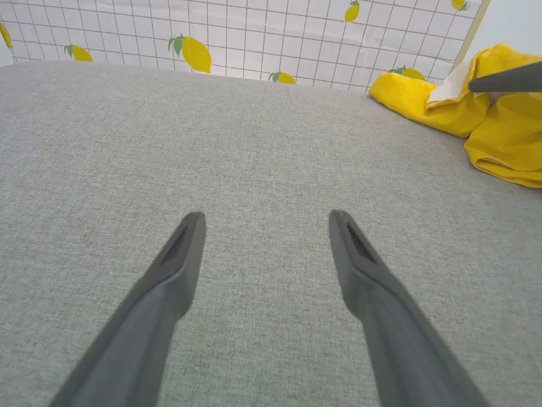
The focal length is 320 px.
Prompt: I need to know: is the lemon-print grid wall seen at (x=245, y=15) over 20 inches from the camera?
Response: yes

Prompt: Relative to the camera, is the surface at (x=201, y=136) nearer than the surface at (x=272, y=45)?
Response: yes

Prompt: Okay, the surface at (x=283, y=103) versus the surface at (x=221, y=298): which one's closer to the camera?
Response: the surface at (x=221, y=298)

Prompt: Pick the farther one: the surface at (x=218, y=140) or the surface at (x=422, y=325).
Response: the surface at (x=218, y=140)

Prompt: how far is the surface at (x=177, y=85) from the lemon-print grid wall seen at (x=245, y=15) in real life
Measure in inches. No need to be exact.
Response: approx. 22 inches

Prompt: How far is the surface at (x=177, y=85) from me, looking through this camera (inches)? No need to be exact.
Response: approx. 14 inches

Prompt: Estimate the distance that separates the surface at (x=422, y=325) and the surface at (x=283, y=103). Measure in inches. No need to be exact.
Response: approx. 12 inches

